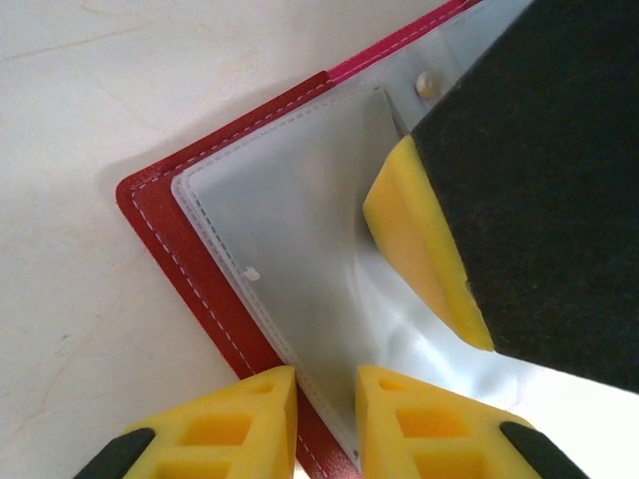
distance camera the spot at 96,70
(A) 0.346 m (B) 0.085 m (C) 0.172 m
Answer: B
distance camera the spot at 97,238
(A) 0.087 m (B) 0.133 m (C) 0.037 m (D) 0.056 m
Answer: A
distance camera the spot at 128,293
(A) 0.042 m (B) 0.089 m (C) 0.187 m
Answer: B
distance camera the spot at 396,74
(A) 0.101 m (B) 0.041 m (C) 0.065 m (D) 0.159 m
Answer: A
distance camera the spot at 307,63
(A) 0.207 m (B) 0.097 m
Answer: B
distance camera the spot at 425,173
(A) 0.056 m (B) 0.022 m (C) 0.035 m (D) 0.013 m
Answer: A
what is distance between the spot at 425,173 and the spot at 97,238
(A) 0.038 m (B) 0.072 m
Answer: B
